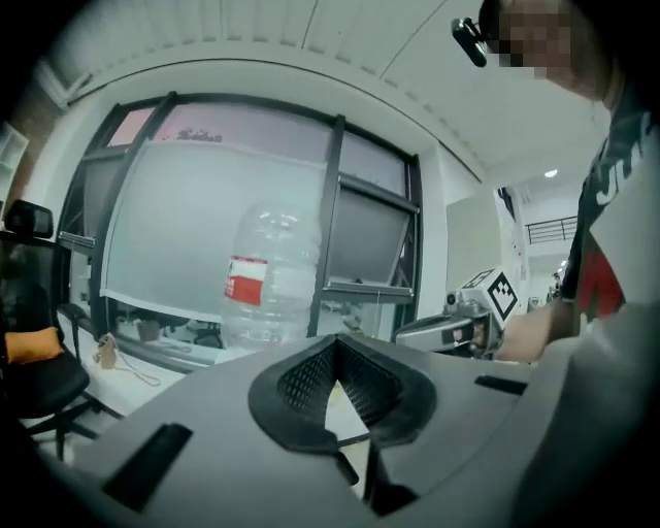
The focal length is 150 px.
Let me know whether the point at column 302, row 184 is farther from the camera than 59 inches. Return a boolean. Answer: false
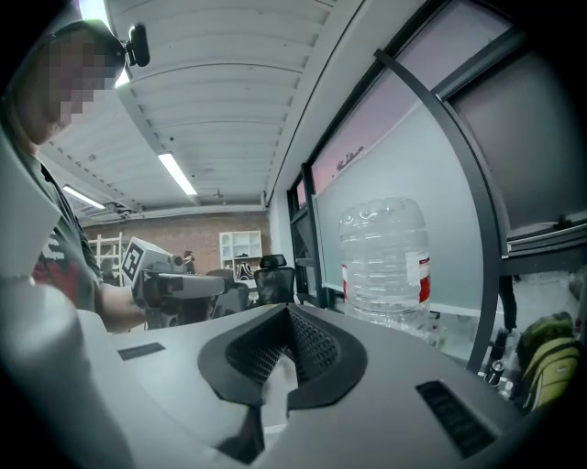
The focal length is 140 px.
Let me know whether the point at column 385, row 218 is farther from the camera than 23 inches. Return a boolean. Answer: false
